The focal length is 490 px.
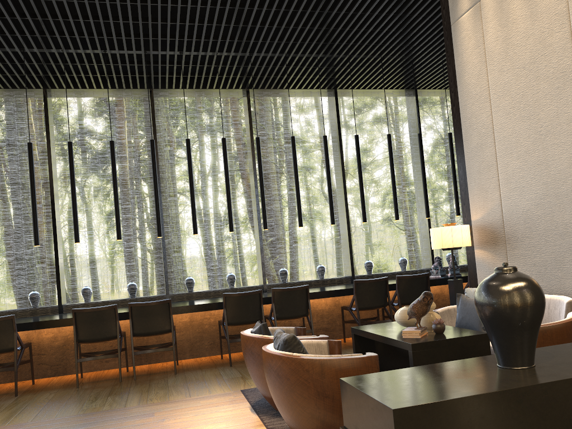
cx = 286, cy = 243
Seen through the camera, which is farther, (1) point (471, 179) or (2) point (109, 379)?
(2) point (109, 379)

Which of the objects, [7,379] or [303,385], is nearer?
[303,385]

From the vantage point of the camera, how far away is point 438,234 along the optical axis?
189 inches

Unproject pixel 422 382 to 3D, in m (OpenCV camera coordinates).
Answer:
(0.61, 0.62, 2.20)

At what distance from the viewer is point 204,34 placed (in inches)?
234

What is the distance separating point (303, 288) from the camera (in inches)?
231

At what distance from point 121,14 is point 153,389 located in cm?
400

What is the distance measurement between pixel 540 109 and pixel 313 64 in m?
3.87

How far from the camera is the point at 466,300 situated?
4217 millimetres

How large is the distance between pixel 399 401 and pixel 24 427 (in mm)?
3275

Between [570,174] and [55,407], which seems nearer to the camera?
[570,174]

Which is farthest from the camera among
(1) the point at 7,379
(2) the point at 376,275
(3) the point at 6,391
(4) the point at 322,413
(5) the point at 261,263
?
(2) the point at 376,275

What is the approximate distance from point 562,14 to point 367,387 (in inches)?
130

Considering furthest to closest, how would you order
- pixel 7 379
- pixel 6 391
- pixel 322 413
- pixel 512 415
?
pixel 7 379, pixel 6 391, pixel 322 413, pixel 512 415

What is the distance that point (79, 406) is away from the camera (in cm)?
438

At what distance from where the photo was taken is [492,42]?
177 inches

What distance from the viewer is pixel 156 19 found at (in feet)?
18.7

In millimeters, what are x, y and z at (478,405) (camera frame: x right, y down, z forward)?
(759, 637, 1951)

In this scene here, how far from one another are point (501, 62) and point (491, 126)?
0.56 m

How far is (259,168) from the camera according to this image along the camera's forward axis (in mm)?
6684

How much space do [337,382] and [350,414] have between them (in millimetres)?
363

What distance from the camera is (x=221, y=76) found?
7450 mm

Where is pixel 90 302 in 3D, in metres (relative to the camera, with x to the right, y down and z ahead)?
(-2.85, 0.86, 7.22)
